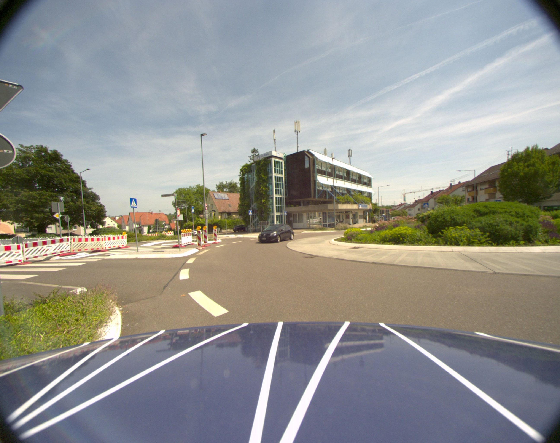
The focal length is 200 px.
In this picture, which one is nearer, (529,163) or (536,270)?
(536,270)

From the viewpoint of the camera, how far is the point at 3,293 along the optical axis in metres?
5.29

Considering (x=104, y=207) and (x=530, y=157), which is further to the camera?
(x=104, y=207)

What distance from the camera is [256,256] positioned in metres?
9.82

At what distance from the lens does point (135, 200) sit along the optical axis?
12027 millimetres

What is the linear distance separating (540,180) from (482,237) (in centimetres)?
2752

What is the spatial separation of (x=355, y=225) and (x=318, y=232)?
10526 mm

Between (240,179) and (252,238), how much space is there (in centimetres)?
1958

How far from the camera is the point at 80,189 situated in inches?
1139

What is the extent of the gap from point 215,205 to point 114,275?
172 feet

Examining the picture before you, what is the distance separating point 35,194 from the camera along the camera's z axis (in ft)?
79.6

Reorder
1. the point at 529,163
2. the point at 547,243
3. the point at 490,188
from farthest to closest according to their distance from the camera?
the point at 490,188
the point at 529,163
the point at 547,243

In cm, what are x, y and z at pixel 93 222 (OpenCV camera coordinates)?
(-3036, -11, 3189)

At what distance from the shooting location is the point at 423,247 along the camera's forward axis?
8572 mm

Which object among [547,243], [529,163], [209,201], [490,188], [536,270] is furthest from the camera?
[209,201]

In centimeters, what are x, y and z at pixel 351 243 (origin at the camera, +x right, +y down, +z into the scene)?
(414, 117, 1156)

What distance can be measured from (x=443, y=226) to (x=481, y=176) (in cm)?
5957

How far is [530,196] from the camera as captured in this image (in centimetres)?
2458

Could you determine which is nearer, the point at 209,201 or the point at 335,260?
the point at 335,260

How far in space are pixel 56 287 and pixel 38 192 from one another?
33.0 m

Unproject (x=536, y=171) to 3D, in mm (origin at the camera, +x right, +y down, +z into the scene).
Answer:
(30413, -6176, 23401)

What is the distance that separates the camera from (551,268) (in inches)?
205

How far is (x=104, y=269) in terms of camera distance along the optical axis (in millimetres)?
8387
